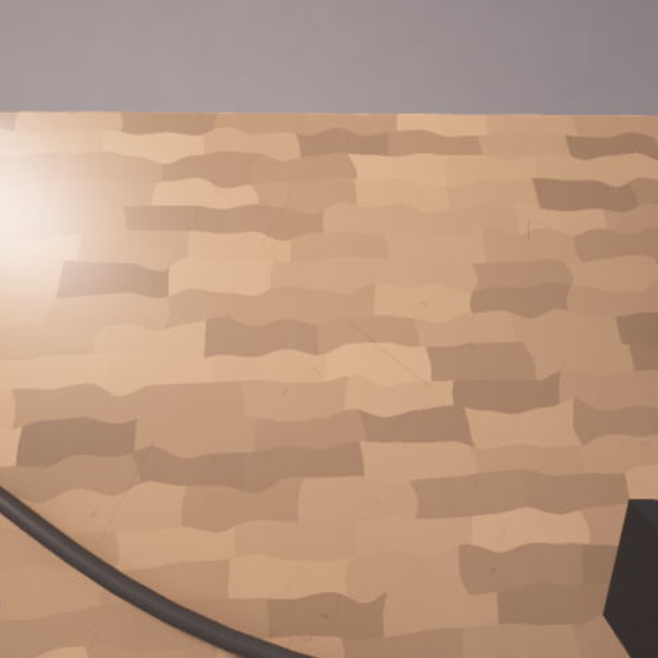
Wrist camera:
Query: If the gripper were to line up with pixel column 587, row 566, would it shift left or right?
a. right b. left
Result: a
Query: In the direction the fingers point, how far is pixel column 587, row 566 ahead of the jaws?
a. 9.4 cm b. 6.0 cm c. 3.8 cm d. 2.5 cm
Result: b
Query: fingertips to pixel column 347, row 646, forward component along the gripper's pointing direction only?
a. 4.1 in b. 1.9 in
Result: b
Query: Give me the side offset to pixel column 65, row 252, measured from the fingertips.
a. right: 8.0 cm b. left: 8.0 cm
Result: b
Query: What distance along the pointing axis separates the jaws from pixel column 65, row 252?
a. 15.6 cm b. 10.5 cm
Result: b
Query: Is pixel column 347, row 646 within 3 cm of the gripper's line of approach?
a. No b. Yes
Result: a
